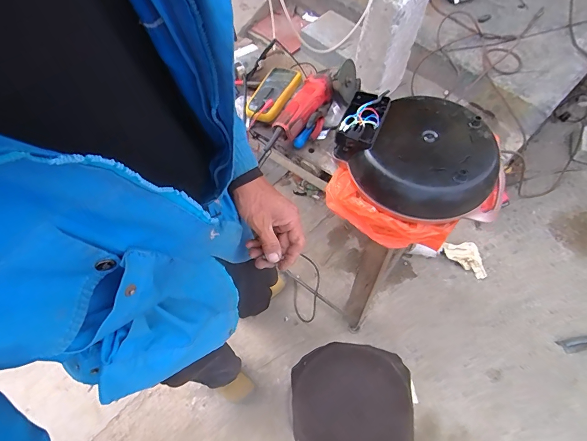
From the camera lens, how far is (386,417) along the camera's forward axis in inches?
33.31

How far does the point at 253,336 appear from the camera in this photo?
1.376 metres

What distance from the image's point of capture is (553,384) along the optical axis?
4.479ft

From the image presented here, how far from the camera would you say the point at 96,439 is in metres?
1.130

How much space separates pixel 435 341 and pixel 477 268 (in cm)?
37.1

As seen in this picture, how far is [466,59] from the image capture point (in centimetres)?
160.8

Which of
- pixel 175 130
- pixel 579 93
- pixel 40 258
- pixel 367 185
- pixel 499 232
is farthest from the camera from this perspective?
pixel 579 93

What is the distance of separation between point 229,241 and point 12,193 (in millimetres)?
306

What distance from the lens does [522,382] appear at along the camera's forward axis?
135.7 cm

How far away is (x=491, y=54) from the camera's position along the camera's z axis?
1694 mm

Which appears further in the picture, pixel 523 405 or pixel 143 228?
pixel 523 405

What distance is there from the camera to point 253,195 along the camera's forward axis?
47.8cm

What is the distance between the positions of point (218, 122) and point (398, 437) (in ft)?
2.837

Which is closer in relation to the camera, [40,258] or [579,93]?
[40,258]

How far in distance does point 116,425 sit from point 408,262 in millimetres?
1308

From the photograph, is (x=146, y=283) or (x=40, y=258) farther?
(x=146, y=283)

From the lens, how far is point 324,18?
181.0 cm

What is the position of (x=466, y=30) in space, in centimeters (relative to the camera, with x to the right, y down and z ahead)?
(74.7, -81.5, 166.8)

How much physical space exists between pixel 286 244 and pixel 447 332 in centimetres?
116.6

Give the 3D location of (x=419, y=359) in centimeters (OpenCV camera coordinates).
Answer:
(47.9, 53.9, 135.1)

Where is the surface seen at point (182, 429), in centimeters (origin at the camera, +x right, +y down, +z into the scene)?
(-39.5, 74.5, 118.3)

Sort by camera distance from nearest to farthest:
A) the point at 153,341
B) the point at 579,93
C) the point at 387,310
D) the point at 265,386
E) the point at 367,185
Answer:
the point at 153,341
the point at 367,185
the point at 265,386
the point at 387,310
the point at 579,93

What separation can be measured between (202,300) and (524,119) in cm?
161.3
